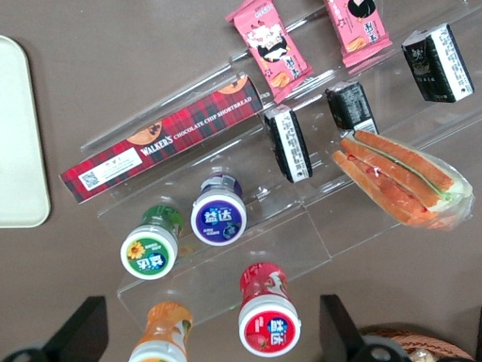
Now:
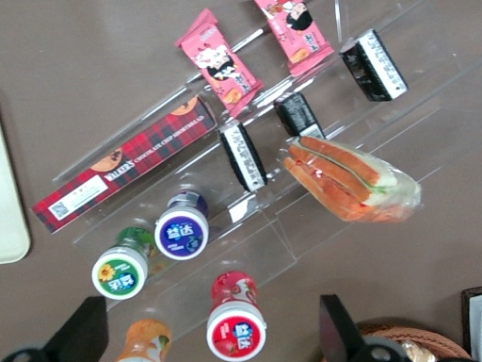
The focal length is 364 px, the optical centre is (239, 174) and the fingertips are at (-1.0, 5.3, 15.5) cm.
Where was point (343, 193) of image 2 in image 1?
[405, 196]
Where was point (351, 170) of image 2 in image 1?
[418, 172]
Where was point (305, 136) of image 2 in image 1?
[360, 130]
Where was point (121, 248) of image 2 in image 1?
[153, 227]
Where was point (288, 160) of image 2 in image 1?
[339, 154]
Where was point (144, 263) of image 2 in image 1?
[175, 244]
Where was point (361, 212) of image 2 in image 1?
[421, 218]
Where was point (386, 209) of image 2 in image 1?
[443, 217]
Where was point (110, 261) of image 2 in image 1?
[141, 239]
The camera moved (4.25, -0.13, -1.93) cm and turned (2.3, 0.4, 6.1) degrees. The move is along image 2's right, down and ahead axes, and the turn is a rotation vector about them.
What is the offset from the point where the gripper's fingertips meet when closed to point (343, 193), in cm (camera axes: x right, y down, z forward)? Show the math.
Same point in image 1: (405, 196)
Lens distortion: small
Without the rotation = (405, 196) rotated by (-2.3, -0.4, -6.1) degrees = (404, 193)
Shift in x = 404 - 343 = 61 px
Pixels from centre = 404 - 239 = 165 px
Depth = (focal length × move right - pixels from centre × move ahead) / shift = (364 × 4.25 - 165 × (-1.93)) / 61 = (1547 - (-318.45)) / 61 = 1865.45 / 61 = 30.6 cm
Right of the camera = (x - centre x) × depth / focal length = (343 - 239) × 30.6 / 364 = 8.7 cm
Down from the camera = (y - centre y) × depth / focal length = (193 - 174) × 30.6 / 364 = 1.6 cm
From the fingertips = (right, down, depth) - fingertips = (8.7, 1.6, 30.6) - (-1.0, 5.3, 15.5) = (9.7, -3.7, 15.1) cm
Between the fingers? no
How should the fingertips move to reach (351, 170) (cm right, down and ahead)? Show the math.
Same point in image 1: (418, 172)
Lens distortion: small
Without the rotation = (418, 172) rotated by (-2.3, -0.4, -6.1) degrees = (414, 168)
Shift in x = 414 - 351 = 63 px
Pixels from centre = 414 - 239 = 175 px
Depth = (focal length × move right - pixels from centre × move ahead) / shift = (364 × 4.25 - 175 × (-1.93)) / 63 = (1547 - (-337.75)) / 63 = 1884.75 / 63 = 29.9 cm
Right of the camera = (x - centre x) × depth / focal length = (351 - 239) × 29.9 / 364 = 9.2 cm
Down from the camera = (y - centre y) × depth / focal length = (170 - 174) × 29.9 / 364 = -0.3 cm
From the fingertips = (right, down, depth) - fingertips = (9.2, -0.3, 29.9) - (-1.0, 5.3, 15.5) = (10.2, -5.6, 14.4) cm
Between the fingers? no
